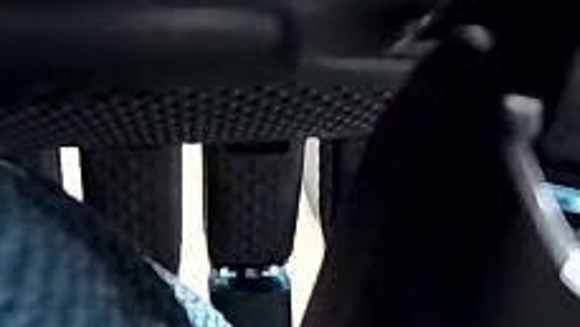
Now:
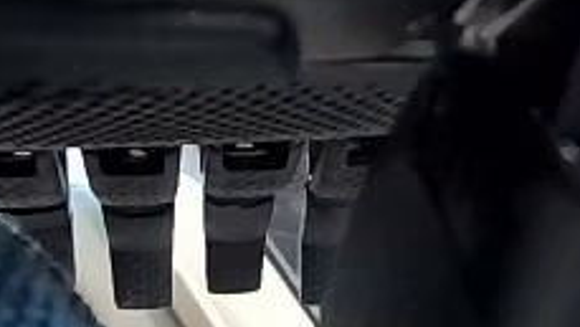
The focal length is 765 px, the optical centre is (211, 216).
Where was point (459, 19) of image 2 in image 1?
on the gripper
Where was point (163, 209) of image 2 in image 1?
on the gripper
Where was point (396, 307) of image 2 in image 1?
on the gripper
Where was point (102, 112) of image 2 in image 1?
on the gripper
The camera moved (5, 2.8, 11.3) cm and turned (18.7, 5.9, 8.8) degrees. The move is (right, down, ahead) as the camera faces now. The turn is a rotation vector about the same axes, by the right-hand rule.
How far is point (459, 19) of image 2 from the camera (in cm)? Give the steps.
Match in image 1: it moves with the camera, so can't triangulate
Estimated depth ≈ 6.3 cm
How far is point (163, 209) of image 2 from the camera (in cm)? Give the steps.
Match in image 1: it moves with the camera, so can't triangulate
Estimated depth ≈ 13.9 cm
